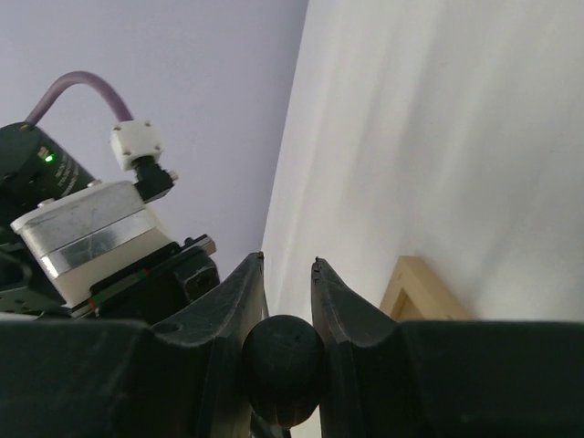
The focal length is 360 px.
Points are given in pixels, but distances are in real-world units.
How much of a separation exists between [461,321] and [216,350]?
0.138ft

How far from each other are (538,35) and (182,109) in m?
0.667

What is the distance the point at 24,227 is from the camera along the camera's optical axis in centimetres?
17.1

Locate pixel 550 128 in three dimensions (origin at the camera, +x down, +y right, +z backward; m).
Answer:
(-0.039, 0.112, -0.154)

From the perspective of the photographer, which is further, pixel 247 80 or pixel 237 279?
pixel 247 80

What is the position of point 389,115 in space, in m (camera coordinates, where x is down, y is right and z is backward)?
(-0.086, 0.080, -0.297)

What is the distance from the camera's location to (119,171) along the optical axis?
0.758m

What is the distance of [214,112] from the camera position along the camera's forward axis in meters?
0.737

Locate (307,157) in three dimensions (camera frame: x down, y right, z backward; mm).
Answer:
(-90, 20, -527)

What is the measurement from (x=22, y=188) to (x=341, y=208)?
27.5cm

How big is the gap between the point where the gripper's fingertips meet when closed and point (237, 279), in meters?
0.041

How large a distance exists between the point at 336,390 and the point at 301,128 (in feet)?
1.741

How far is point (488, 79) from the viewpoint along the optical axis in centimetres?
19.2

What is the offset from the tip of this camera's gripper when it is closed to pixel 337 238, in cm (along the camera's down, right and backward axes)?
(0.3, 5.0, -23.5)

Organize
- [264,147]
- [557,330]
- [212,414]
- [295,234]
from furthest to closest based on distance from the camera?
[264,147], [295,234], [212,414], [557,330]

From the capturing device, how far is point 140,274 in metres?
0.187

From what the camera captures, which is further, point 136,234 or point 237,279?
point 136,234

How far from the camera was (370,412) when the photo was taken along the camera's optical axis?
5.5 centimetres

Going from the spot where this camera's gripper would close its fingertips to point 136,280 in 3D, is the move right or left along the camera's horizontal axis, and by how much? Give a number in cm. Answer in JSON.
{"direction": "left", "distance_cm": 7.8}

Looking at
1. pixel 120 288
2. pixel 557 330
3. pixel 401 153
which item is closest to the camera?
pixel 557 330

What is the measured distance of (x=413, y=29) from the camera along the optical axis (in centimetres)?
27.0

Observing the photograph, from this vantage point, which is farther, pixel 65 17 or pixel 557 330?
pixel 65 17

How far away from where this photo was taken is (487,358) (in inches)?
1.24

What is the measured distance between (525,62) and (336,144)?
0.822 feet

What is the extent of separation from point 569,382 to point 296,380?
66 mm

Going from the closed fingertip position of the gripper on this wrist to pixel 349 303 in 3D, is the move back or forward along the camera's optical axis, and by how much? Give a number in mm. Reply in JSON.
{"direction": "back", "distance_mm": 58}

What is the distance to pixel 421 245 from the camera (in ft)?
0.786
